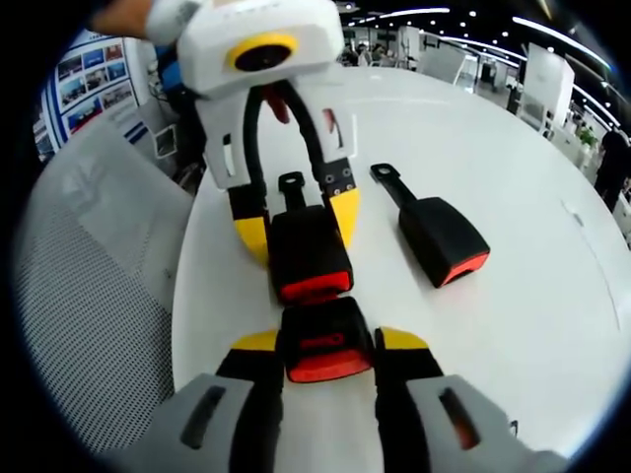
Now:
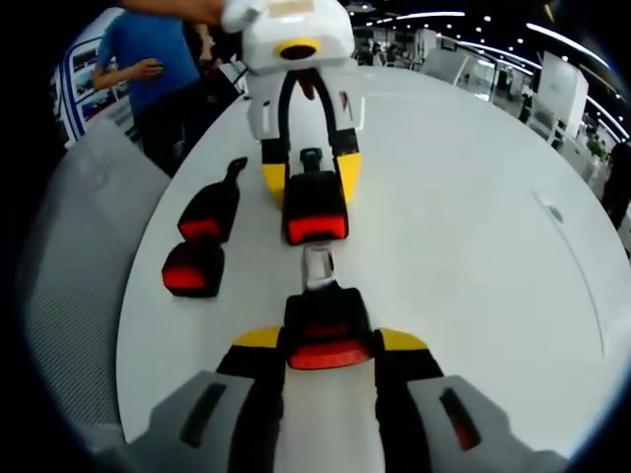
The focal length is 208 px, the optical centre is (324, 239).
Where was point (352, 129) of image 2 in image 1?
moved
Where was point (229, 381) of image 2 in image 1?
on the gripper
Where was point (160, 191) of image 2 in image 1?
[183, 215]
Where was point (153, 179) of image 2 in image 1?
[171, 199]
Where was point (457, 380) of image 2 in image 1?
on the gripper
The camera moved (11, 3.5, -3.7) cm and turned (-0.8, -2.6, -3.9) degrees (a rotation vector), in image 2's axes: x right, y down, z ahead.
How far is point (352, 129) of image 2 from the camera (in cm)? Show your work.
Same point in image 1: it moved, so can't triangulate
Depth by eye ~ 15.8 cm
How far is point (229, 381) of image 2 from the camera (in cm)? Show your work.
Same point in image 1: it moves with the camera, so can't triangulate
Depth by eye ~ 5.5 cm
